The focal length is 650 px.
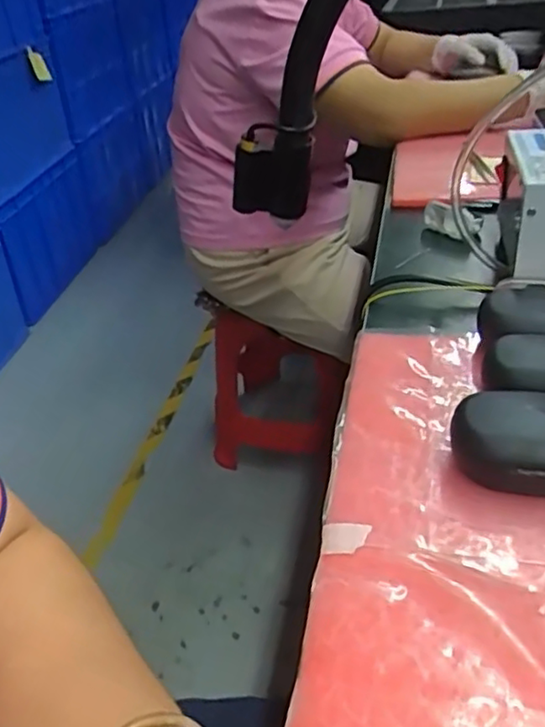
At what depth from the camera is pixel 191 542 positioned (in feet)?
4.387

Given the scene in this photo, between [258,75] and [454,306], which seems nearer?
[454,306]

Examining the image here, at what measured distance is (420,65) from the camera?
42.31 inches

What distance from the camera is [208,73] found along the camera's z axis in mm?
931

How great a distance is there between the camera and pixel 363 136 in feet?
2.795

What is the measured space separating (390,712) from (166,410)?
1.390m

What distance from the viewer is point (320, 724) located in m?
0.246

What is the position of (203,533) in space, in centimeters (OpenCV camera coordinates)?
(-14.3, 35.4, 133.8)

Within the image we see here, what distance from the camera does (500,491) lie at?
330 millimetres

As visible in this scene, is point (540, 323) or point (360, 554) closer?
point (360, 554)

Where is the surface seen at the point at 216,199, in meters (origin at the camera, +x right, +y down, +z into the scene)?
(-0.089, -0.261, 1.040)

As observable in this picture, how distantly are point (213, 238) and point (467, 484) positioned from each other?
79.4 centimetres

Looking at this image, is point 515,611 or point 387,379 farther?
point 387,379

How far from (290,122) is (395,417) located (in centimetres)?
29.3

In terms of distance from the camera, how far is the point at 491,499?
33.0 centimetres

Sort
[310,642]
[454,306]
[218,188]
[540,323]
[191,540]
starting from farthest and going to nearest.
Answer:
1. [191,540]
2. [218,188]
3. [454,306]
4. [540,323]
5. [310,642]

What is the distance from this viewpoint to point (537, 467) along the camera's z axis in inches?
12.21

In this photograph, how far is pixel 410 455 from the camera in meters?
0.359

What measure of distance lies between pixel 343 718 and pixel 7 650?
0.433 feet

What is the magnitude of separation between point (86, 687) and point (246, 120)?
842 mm

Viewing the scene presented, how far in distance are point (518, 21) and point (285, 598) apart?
1091 mm

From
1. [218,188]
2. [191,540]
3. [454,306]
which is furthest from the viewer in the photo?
[191,540]

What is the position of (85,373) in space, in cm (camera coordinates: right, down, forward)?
(-65.4, 3.8, 226.6)
